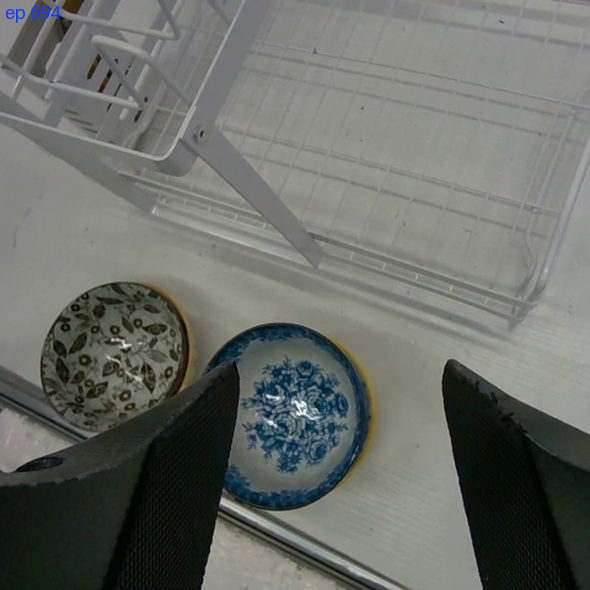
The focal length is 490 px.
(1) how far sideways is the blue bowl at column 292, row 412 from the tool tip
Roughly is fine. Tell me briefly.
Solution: Approximately 39 mm to the left.
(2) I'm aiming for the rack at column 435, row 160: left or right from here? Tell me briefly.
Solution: Looks like right.
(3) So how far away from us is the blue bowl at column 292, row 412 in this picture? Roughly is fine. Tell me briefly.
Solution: Estimated at 361 mm.
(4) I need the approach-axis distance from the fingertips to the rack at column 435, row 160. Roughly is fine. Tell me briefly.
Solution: About 281 mm.
